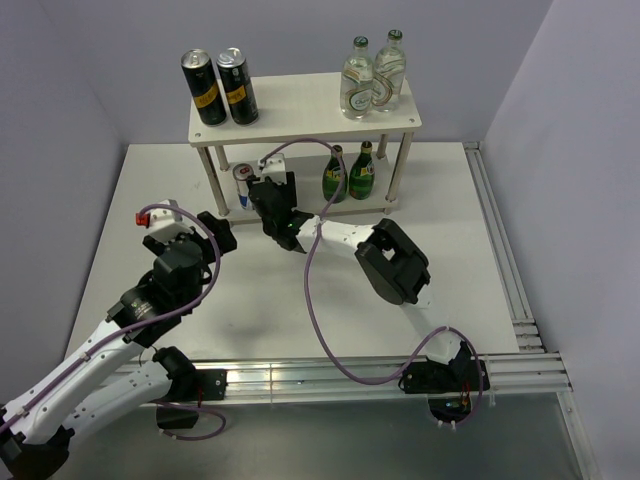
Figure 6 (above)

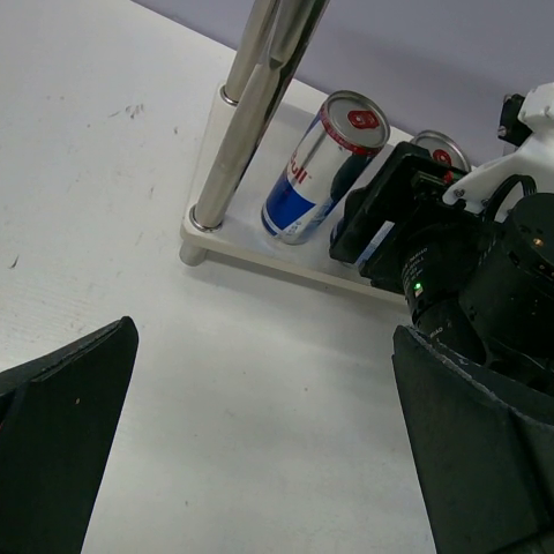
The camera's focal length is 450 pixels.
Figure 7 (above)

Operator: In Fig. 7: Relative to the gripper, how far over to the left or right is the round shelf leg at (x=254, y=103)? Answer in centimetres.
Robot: 1.2 centimeters to the left.
